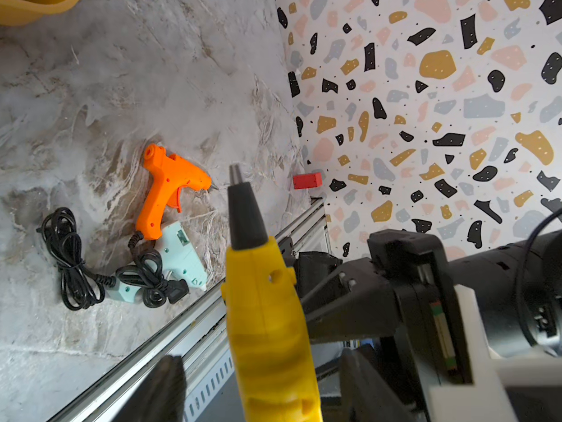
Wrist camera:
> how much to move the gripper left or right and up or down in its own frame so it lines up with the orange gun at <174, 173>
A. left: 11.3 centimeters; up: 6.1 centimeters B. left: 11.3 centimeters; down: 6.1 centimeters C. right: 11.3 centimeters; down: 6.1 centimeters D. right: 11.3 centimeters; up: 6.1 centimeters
B.
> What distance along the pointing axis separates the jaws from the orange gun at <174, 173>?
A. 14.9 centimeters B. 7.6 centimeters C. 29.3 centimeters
C.
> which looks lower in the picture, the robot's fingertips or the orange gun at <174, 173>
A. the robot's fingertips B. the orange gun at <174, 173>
A.
